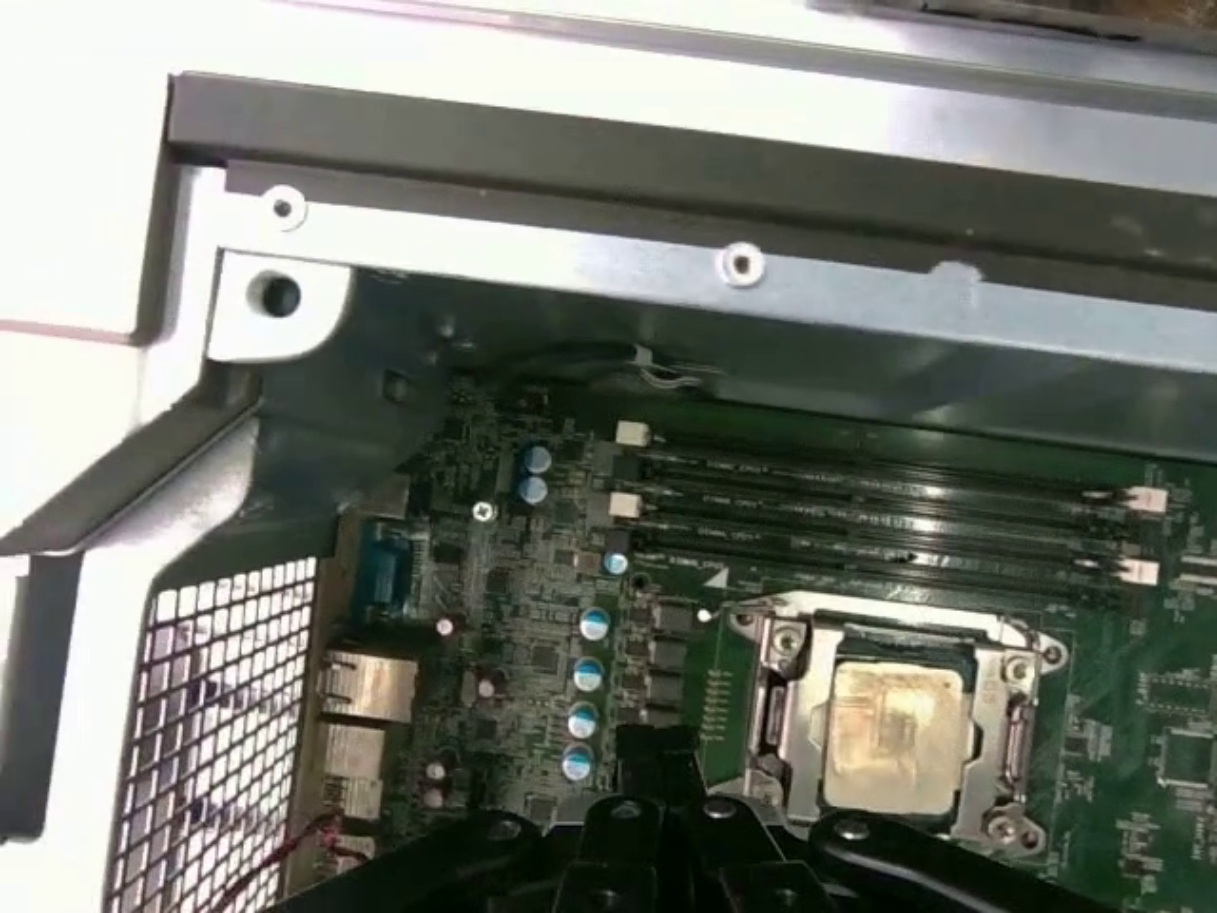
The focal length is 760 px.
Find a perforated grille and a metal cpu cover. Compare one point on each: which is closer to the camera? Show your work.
Perforated grille: pixel (225, 641), depth ≈ 15.0 cm
Metal cpu cover: pixel (894, 708), depth ≈ 21.8 cm
Comparison: 15.0 < 21.8
Answer: perforated grille
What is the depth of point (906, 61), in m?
0.256
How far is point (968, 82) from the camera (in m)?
0.255
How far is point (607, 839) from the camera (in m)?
0.104
